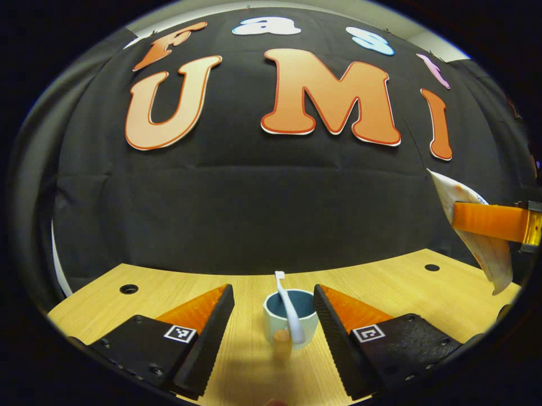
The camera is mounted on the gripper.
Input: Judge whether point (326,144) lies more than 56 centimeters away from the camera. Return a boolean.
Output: false
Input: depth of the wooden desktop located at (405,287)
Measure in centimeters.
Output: Its depth is about 32.1 centimeters.
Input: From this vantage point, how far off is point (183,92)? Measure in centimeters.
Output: 36.0 centimeters from the camera.
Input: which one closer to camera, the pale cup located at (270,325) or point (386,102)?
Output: It looks like the pale cup located at (270,325) is nearer.
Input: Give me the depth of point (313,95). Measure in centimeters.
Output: 36.6 centimeters.
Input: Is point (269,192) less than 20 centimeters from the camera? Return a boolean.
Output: false
